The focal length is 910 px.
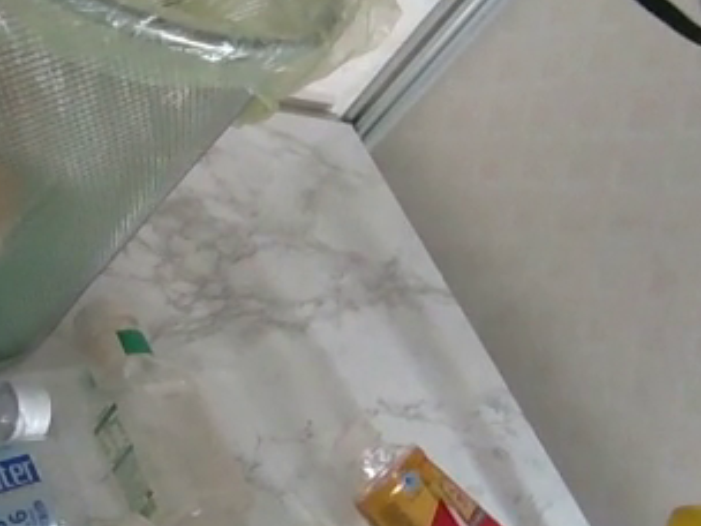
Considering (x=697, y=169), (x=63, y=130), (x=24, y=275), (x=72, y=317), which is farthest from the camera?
(x=697, y=169)

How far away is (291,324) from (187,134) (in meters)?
0.343

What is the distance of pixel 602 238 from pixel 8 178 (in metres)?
0.635

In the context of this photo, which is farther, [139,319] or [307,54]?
[139,319]

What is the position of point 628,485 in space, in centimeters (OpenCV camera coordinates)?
(24.9, 20.3, 86.4)

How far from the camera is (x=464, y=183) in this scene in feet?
3.239

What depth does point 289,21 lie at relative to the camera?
1.257 feet

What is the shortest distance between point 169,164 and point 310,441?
29.9cm

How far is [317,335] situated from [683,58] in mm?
408

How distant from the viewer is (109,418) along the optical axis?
51.2 centimetres

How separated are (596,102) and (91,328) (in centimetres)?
55.2

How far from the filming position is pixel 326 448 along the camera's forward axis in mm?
660

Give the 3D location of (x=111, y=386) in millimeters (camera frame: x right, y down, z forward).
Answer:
(-143, 74, 528)

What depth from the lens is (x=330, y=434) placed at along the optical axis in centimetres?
67.3

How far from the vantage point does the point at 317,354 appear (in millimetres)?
721

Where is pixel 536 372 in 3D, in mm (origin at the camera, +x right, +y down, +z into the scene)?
(179, 108, 927)

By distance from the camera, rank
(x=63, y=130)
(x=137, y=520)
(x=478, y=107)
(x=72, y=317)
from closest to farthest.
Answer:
(x=63, y=130) < (x=137, y=520) < (x=72, y=317) < (x=478, y=107)

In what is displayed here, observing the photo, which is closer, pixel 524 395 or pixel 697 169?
pixel 697 169

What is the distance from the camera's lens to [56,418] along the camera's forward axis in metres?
0.523

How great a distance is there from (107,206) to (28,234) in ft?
0.130

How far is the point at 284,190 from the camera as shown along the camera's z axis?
84.0 centimetres

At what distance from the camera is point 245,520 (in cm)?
53.8

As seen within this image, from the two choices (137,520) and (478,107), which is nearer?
(137,520)
